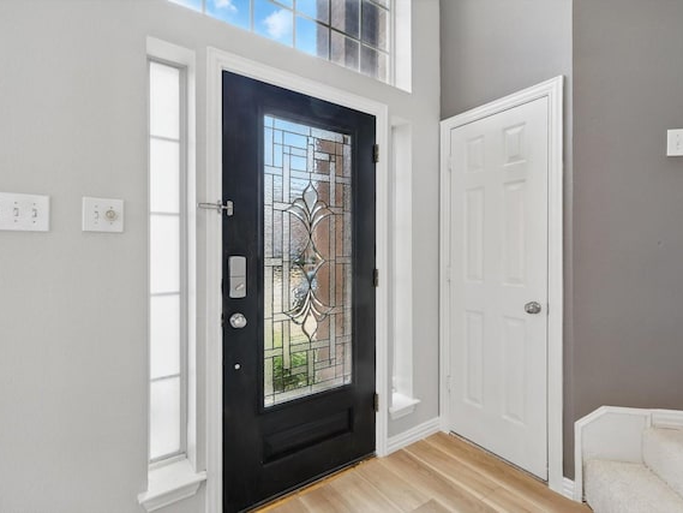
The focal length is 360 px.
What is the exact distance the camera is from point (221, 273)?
1565 millimetres

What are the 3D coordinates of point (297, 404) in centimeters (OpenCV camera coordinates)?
(-22, 73, 181)

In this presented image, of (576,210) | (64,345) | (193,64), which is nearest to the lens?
(64,345)

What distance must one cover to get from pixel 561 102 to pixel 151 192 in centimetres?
195

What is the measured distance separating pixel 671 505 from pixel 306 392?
158 centimetres

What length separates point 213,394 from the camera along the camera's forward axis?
1.55 meters

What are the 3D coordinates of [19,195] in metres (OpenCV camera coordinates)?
(-1.02, -0.19, 1.13)

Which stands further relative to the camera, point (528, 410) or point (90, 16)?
point (528, 410)

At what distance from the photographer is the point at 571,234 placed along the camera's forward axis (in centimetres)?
179

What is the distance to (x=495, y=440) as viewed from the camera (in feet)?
6.97

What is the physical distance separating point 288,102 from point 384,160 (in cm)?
66

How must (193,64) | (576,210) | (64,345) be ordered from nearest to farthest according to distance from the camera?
(64,345) → (193,64) → (576,210)

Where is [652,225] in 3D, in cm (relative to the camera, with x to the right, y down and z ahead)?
(149, -15, 180)

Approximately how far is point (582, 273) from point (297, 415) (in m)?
1.56

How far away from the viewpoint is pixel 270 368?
1.73 meters

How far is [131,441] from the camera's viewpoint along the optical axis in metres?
1.34

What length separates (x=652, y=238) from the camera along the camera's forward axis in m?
1.80

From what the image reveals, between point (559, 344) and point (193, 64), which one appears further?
point (559, 344)

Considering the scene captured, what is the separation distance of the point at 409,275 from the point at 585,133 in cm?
114

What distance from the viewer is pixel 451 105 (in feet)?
7.77

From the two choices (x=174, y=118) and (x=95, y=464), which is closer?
(x=95, y=464)

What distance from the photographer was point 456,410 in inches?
92.4

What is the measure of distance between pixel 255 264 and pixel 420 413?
148 cm
